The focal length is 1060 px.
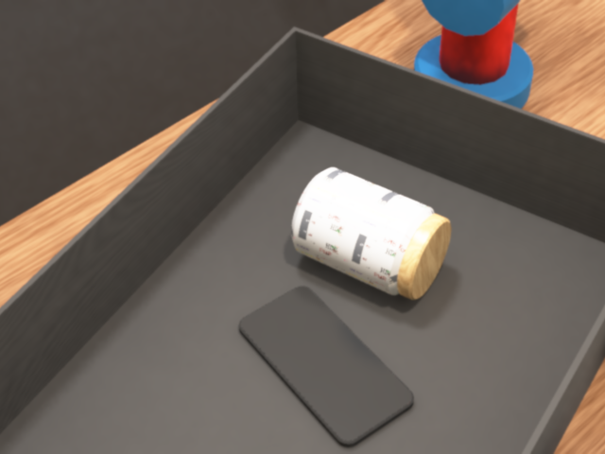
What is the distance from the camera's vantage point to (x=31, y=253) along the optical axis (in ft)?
3.35

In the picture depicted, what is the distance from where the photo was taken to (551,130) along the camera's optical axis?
3.139 ft

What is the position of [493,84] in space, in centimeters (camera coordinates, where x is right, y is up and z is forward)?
(20.3, 15.1, 112.5)

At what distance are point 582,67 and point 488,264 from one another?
1.074 ft

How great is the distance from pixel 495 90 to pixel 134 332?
1.506 feet

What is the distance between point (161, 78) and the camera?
5.116ft

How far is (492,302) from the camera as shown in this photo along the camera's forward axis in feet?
3.16

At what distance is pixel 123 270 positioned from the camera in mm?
947

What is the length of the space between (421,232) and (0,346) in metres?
0.36

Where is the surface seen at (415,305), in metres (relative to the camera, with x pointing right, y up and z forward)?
(0.102, -0.072, 0.962)

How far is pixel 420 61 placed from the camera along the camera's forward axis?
115.4 cm

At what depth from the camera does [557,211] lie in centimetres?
101.7

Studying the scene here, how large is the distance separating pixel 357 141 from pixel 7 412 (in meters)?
0.45

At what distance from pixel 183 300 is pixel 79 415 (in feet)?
0.48

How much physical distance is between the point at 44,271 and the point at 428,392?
333 millimetres

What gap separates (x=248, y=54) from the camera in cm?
166.7

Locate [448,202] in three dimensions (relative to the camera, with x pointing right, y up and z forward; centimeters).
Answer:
(14.5, 2.4, 105.1)

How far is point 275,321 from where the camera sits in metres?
0.94
